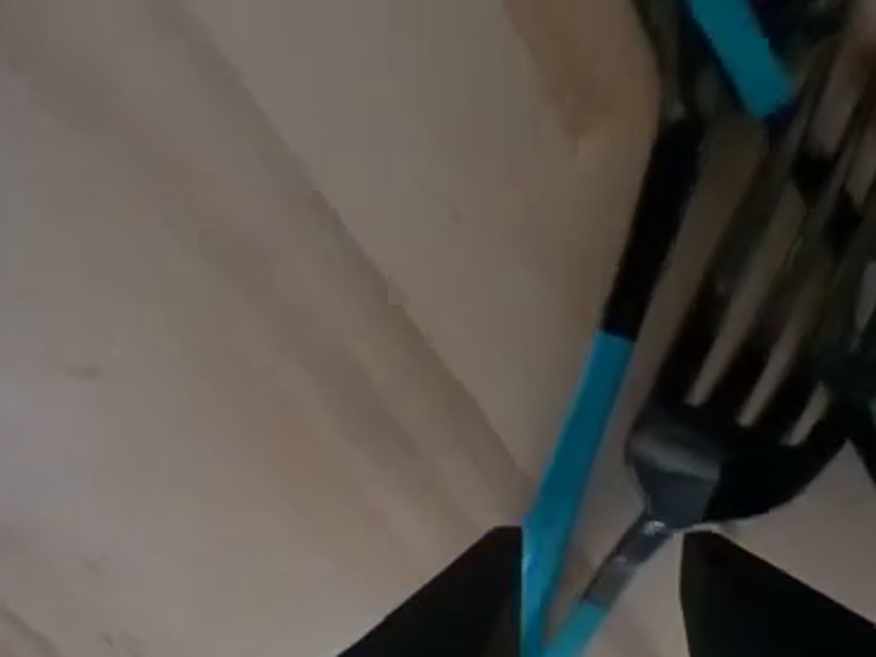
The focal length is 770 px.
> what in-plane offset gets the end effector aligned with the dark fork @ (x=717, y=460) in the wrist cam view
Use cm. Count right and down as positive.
[1, -2]
